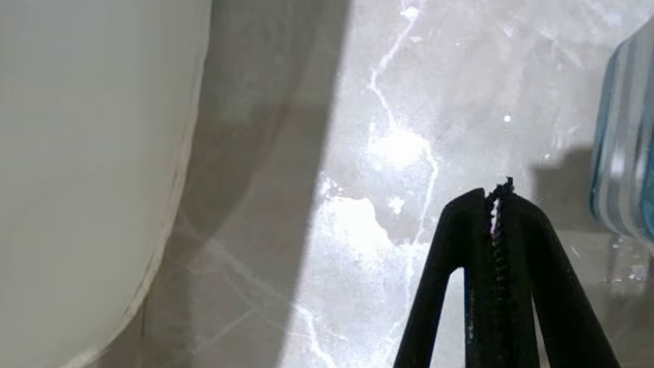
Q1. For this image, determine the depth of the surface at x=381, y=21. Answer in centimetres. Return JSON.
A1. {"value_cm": 43.6}

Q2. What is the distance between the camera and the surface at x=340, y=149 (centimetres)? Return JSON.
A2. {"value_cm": 44.4}

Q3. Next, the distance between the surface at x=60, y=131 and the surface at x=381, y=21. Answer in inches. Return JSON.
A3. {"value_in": 8.0}

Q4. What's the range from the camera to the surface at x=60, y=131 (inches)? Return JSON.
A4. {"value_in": 13.4}

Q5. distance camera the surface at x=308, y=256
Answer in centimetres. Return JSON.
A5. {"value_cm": 45.0}

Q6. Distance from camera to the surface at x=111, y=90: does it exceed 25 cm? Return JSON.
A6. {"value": true}

